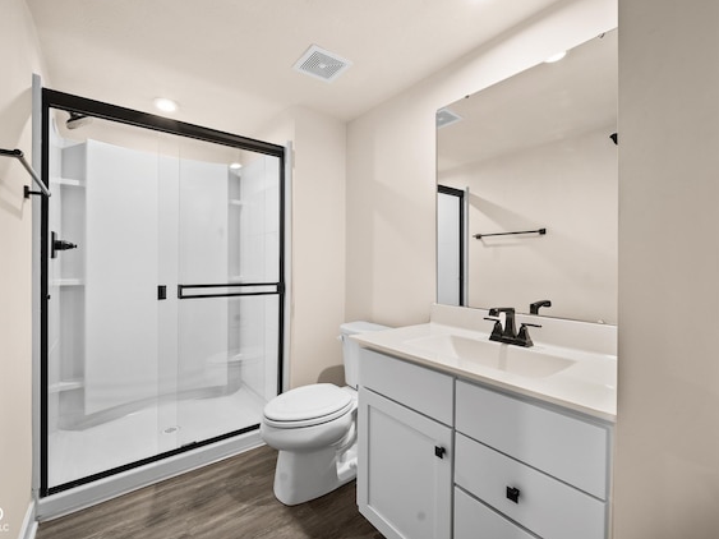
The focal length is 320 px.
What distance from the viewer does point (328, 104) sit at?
227cm

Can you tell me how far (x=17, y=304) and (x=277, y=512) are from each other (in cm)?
143

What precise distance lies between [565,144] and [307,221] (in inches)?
63.3

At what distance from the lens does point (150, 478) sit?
5.83 ft

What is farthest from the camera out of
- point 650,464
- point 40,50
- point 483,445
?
point 40,50

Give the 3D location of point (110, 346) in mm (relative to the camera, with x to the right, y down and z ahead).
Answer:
(-1731, 536, 2248)

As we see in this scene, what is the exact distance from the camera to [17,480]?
1.25m

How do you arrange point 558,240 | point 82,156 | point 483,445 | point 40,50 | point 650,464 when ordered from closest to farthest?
point 650,464 < point 483,445 < point 558,240 < point 40,50 < point 82,156

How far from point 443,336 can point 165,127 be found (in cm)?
197

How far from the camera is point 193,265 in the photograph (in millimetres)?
2150

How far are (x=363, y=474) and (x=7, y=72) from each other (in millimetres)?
2070

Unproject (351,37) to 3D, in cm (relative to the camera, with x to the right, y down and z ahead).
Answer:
(-4, -116, 162)

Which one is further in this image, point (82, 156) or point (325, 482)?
point (82, 156)

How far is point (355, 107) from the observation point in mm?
2300

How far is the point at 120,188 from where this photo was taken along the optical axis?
2.19 m

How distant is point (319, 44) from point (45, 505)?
2596 mm

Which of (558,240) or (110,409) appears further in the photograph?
(110,409)

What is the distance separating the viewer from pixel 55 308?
73.8 inches

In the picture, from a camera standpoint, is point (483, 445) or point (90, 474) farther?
point (90, 474)

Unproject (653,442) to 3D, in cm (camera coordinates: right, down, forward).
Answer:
(49, 29, 54)

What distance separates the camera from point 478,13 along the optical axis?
1.43 metres

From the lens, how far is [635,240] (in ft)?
1.84

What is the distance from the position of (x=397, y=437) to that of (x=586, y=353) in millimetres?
794
